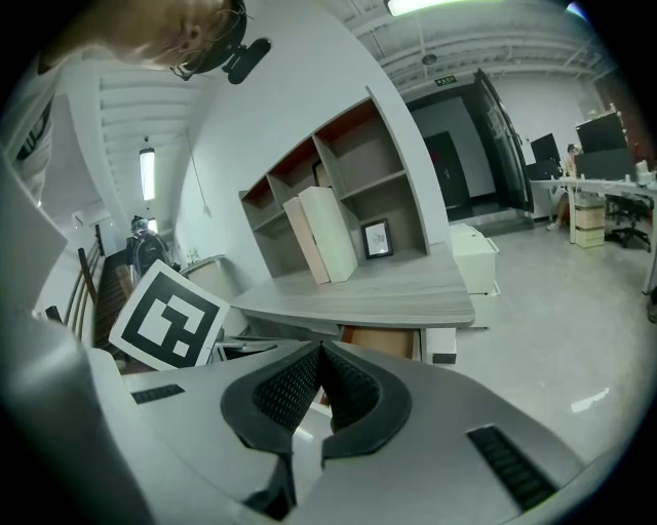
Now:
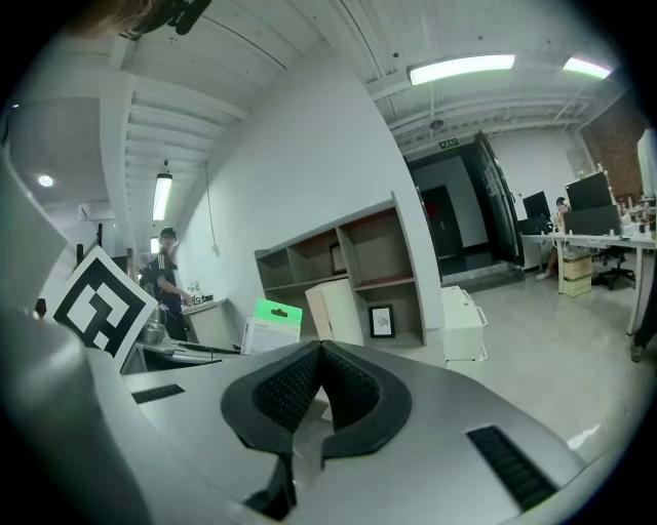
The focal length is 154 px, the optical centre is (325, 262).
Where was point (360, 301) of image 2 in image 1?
[350, 217]
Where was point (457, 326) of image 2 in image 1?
[466, 253]
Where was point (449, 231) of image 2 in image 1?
[454, 179]
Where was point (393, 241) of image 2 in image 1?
[380, 145]
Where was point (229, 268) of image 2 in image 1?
[221, 224]
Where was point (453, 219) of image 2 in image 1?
[458, 167]
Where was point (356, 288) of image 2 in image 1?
[341, 197]
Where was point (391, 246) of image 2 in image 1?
[378, 151]
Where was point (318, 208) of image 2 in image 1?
[297, 131]
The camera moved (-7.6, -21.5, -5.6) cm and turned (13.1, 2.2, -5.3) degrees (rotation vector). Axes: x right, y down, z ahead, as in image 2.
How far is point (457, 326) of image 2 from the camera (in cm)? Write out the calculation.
Same point in image 1: (466, 253)
Lens distortion: too large to triangulate
Estimated depth ≈ 74.5 cm
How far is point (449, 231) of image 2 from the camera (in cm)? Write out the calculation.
Same point in image 1: (454, 179)
Lens distortion: too large to triangulate
Estimated depth ≈ 367.7 cm
